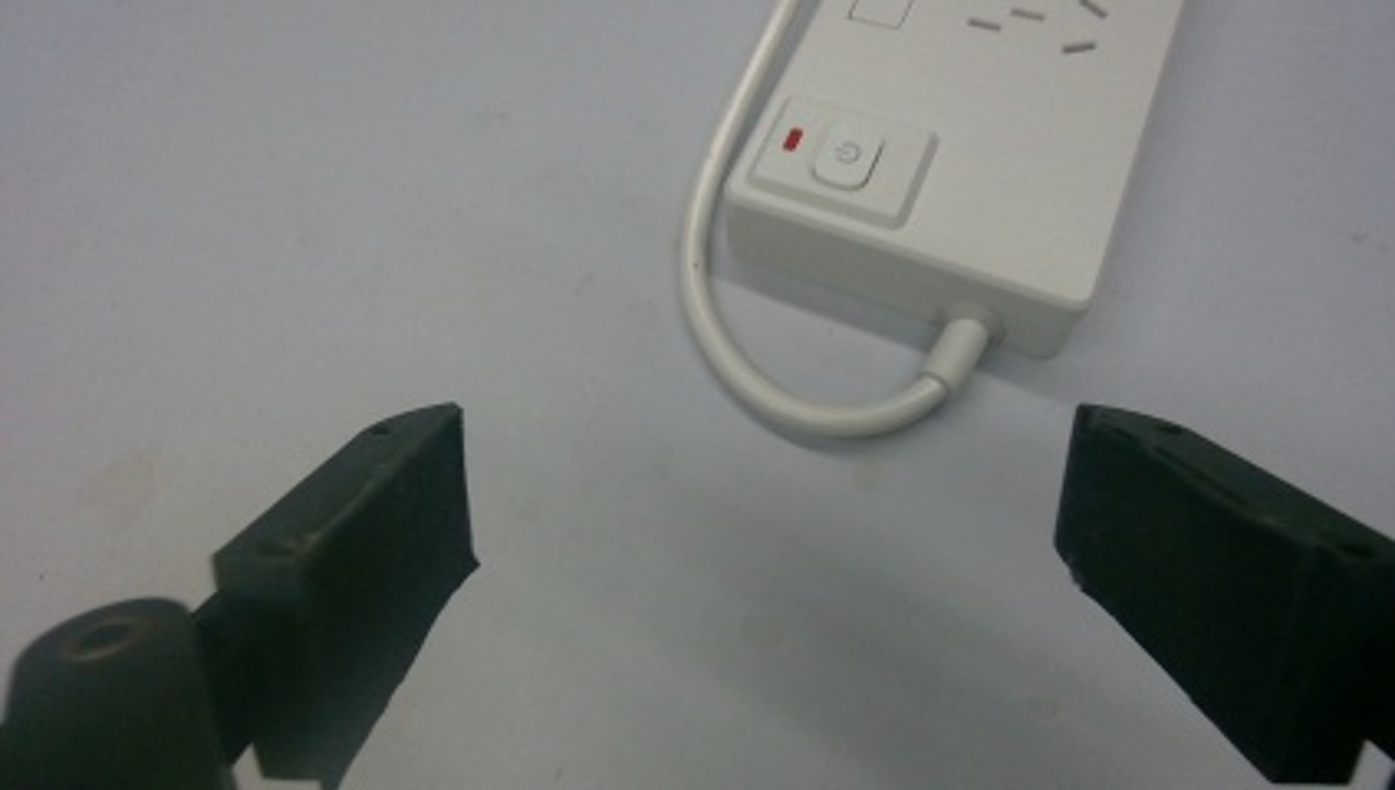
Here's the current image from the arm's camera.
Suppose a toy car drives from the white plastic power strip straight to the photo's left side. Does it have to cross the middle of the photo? yes
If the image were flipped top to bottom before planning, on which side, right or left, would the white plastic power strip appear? right
